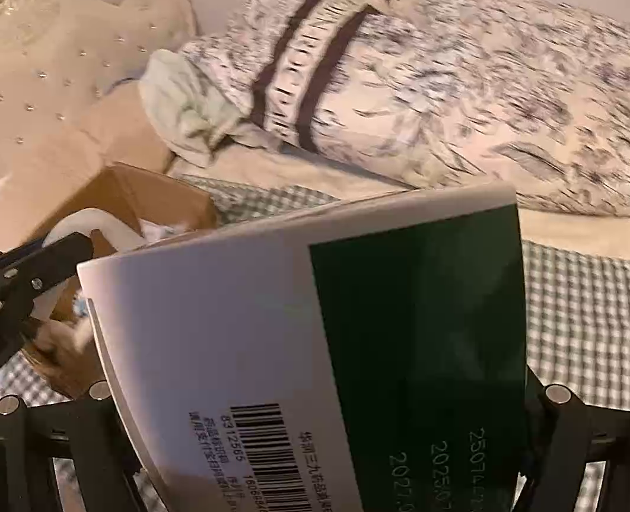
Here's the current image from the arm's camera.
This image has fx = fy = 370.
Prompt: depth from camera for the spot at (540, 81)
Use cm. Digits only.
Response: 44.6

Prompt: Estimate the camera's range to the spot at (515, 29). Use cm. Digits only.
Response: 49.9

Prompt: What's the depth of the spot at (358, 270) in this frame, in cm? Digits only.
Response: 6.3

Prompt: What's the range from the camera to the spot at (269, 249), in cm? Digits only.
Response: 6.2

